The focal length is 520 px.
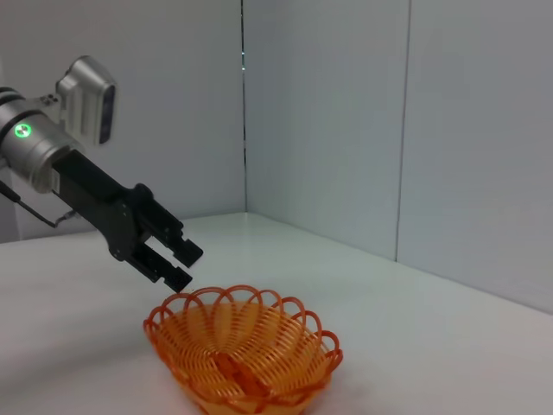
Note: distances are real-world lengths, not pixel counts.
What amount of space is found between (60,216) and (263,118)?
39.2 centimetres

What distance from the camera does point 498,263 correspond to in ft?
1.893

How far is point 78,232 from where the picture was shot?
884 millimetres

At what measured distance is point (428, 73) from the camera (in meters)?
0.633

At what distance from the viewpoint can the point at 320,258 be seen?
0.728 metres

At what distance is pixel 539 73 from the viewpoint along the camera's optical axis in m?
0.516

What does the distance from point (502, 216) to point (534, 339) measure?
140 millimetres

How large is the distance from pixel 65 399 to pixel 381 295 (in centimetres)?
34.0

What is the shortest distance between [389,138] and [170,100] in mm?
443

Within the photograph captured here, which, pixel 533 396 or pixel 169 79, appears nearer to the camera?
pixel 533 396

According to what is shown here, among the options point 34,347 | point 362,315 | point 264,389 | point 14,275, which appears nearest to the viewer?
point 264,389

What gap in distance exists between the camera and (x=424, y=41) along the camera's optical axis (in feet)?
2.077

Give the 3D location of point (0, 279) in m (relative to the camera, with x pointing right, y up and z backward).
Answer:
(-0.337, -0.085, -0.633)

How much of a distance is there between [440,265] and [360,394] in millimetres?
302

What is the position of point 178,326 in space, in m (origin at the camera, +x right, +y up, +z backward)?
(-0.086, -0.098, -0.436)

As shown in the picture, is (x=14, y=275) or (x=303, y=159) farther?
(x=303, y=159)

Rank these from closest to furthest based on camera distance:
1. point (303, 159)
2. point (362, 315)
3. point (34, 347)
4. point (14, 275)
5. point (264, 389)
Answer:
point (264, 389), point (34, 347), point (362, 315), point (14, 275), point (303, 159)

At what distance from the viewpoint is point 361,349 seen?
0.457 meters

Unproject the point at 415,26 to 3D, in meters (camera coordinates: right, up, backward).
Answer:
(0.162, 0.222, -0.643)

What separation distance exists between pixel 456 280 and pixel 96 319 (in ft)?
1.333

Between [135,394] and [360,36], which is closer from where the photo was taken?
[135,394]

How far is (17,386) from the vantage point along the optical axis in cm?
39.6

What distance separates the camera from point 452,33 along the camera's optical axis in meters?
0.597
